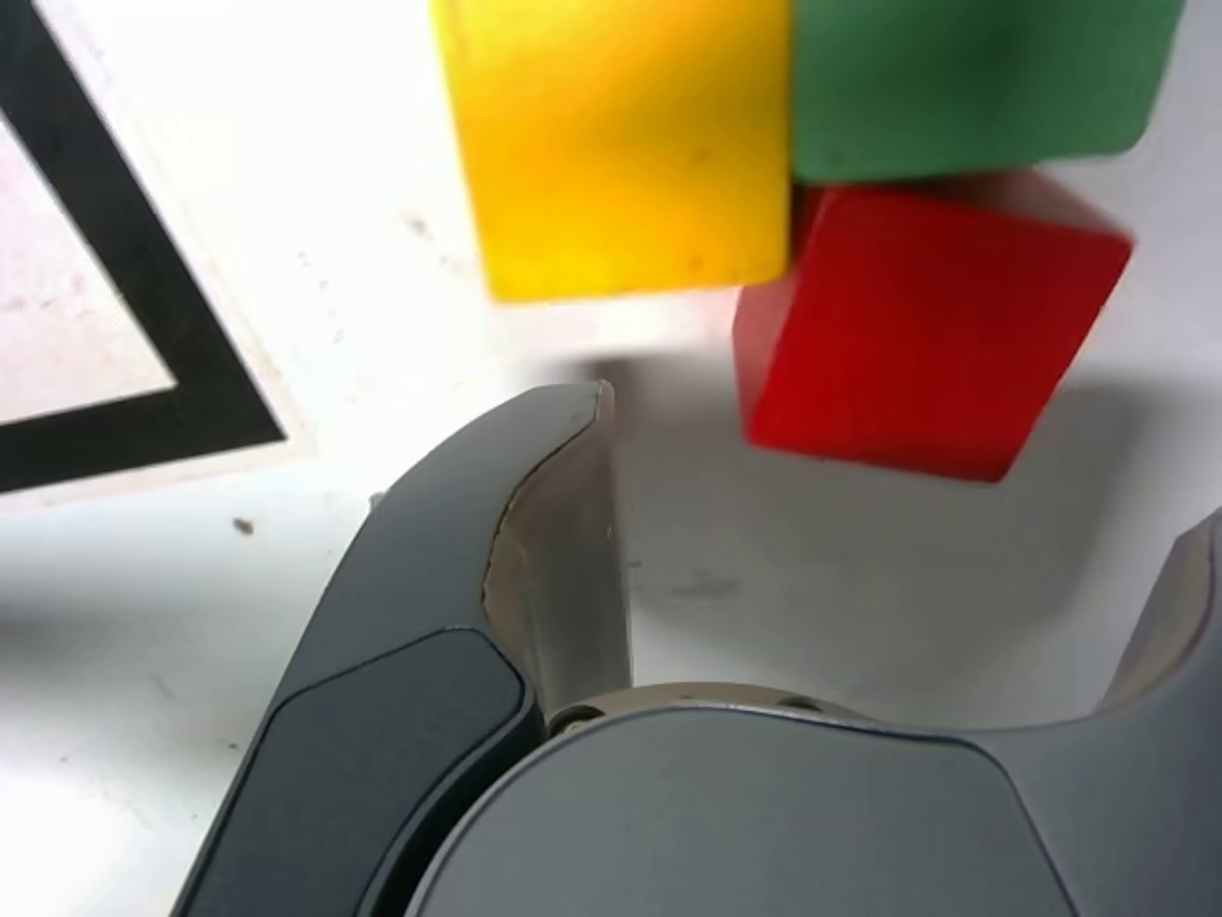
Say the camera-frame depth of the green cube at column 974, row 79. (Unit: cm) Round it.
The distance between the lens and the green cube at column 974, row 79 is 8cm.
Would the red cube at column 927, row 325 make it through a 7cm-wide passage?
yes
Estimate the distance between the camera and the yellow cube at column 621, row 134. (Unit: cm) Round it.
The camera is separated from the yellow cube at column 621, row 134 by 9cm.
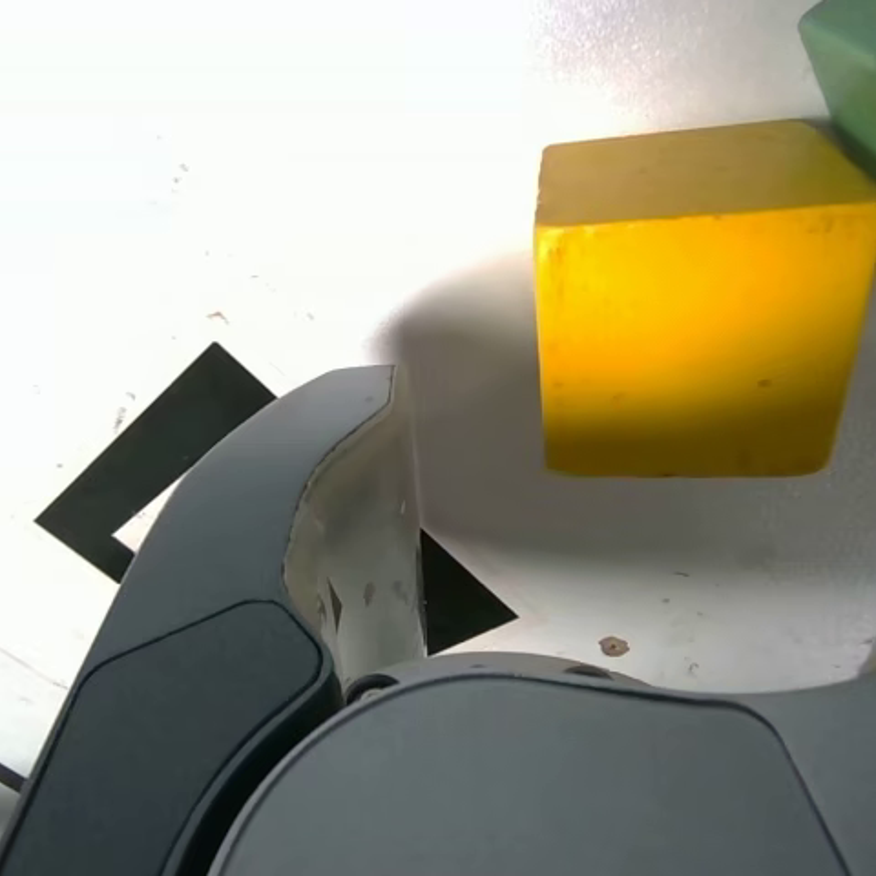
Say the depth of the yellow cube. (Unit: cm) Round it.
The distance between the lens and the yellow cube is 9cm.
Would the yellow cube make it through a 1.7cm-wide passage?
no
